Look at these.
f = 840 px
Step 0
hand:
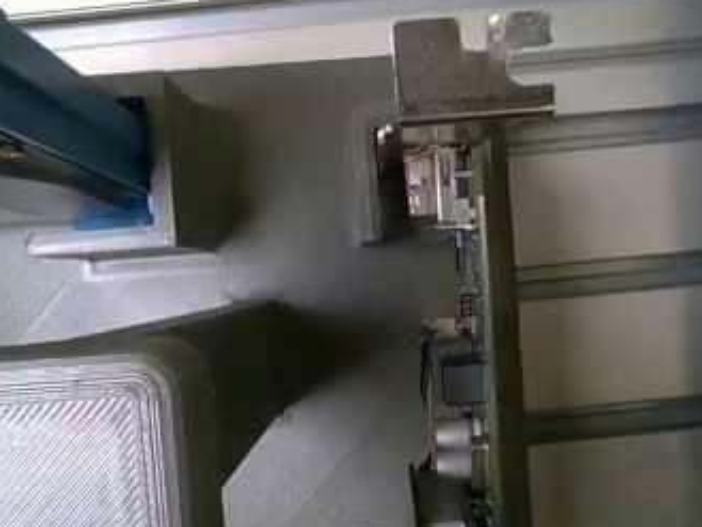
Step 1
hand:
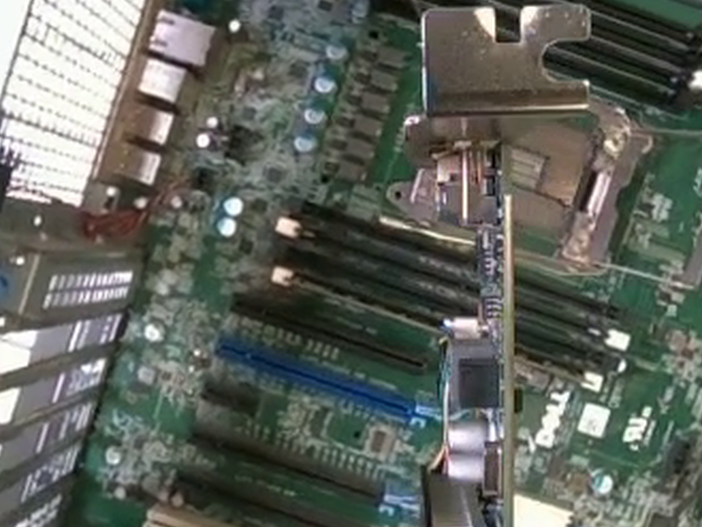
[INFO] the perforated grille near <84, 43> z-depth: 29 cm
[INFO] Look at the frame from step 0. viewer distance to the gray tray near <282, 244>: 22 cm
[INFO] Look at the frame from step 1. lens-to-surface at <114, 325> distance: 36 cm
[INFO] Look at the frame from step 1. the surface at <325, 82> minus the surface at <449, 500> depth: 22 cm
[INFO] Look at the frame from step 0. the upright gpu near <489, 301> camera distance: 14 cm
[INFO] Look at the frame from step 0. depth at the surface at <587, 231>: 22 cm
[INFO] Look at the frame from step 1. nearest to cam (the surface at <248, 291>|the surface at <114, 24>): the surface at <114, 24>
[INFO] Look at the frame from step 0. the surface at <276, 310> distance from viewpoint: 22 cm
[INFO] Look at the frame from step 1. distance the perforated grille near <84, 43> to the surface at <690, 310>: 27 cm
